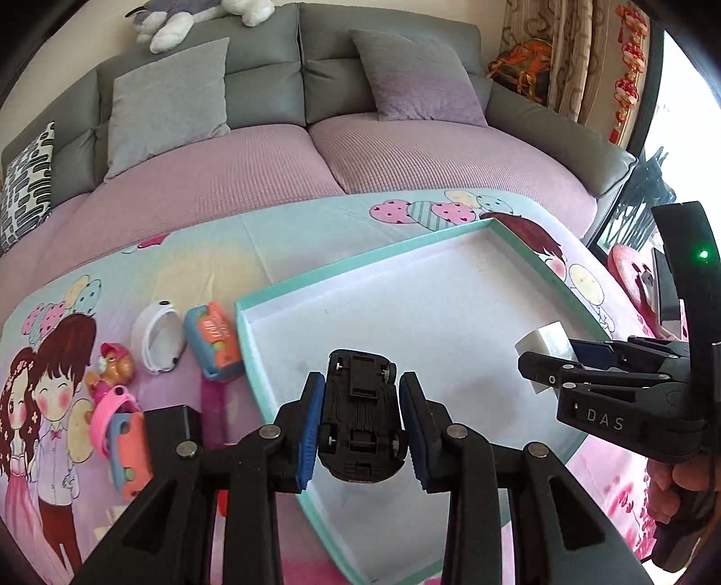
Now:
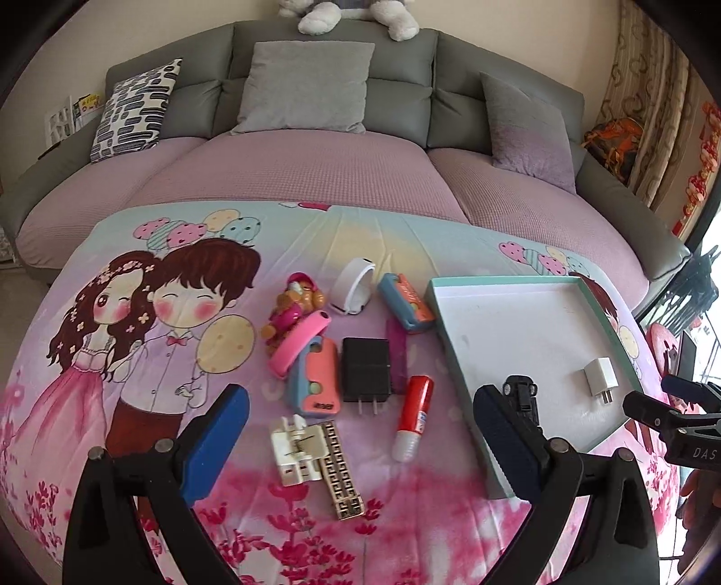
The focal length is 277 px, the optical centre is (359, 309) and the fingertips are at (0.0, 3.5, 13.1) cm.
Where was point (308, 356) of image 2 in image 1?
[119, 439]
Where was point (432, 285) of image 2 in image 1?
[238, 310]
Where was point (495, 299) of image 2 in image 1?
[355, 290]
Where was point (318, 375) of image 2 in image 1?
[130, 459]
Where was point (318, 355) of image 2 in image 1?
[128, 436]
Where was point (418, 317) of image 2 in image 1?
[219, 362]
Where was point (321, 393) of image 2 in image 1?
[135, 479]
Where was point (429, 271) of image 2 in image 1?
[259, 282]
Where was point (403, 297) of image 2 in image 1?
[203, 337]
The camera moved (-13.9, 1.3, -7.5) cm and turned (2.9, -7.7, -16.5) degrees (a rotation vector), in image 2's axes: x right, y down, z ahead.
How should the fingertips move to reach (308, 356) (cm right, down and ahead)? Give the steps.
Same point in image 1: (119, 439)
Lens distortion: too large to triangulate
Depth ≈ 22.4 cm
Right of the camera = (x - centre x) × depth / focal length = (308 - 359) × 22.4 / 277 = -4.1 cm
Down from the camera = (y - centre y) × depth / focal length = (356 - 309) × 22.4 / 277 = 3.8 cm
Offset = (right, down, depth) - fingertips = (-4.1, 3.8, 22.4) - (0.0, 3.5, 13.1) = (-4.1, 0.3, 9.3) cm
Would the fingertips close on that exact spot? no
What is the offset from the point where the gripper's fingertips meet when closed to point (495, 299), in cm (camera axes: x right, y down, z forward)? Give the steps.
Same point in image 1: (355, 290)
Lens distortion: too large to triangulate
Depth ≈ 32.0 cm
Right of the camera ≈ 17.3 cm
Down from the camera ≈ -1.3 cm
Offset = (right, down, depth) - fingertips = (17.3, -1.3, 32.0) - (0.0, 3.5, 13.1) = (17.3, -4.8, 18.9) cm
Would the fingertips close on that exact spot? no
